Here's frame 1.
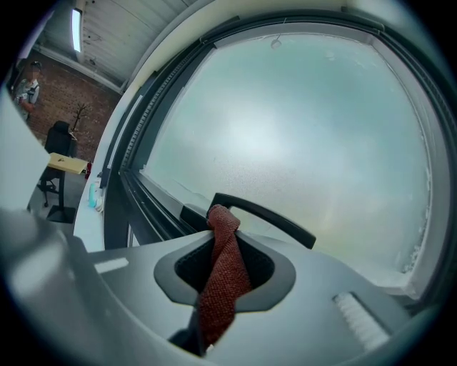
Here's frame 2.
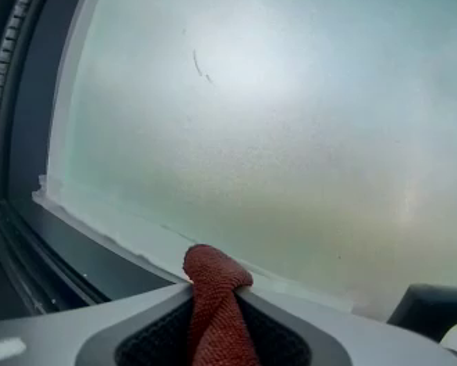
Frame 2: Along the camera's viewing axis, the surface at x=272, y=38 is 11.7 cm out.
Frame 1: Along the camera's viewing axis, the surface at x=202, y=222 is 13.8 cm out.
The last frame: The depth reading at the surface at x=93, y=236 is 18.6 cm.
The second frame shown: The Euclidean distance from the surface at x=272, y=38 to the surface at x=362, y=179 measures 10.0 cm.
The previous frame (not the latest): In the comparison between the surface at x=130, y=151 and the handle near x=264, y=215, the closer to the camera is the handle near x=264, y=215.
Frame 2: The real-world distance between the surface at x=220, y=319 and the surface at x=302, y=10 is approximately 16.9 cm.
